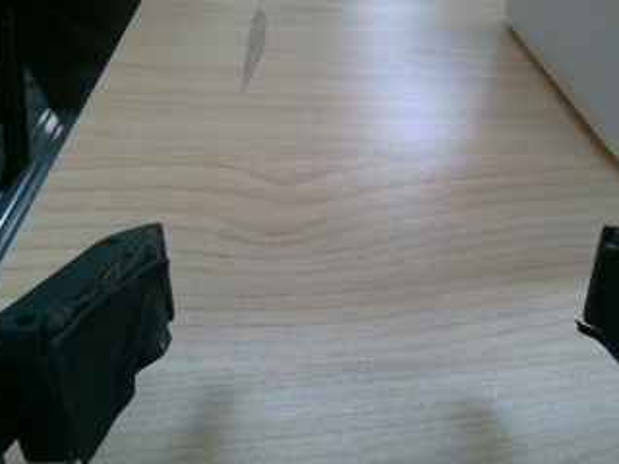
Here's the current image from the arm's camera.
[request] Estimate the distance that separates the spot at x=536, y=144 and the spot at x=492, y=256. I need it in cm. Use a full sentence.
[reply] The straight-line distance between the spot at x=536, y=144 and the spot at x=492, y=256 is 8.0 centimetres.
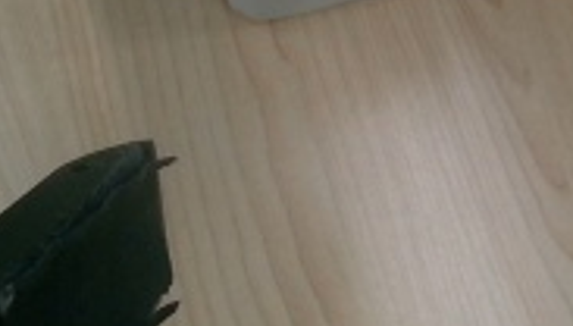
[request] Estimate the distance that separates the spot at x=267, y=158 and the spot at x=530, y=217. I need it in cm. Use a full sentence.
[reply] The straight-line distance between the spot at x=267, y=158 and the spot at x=530, y=217 is 11.0 centimetres.
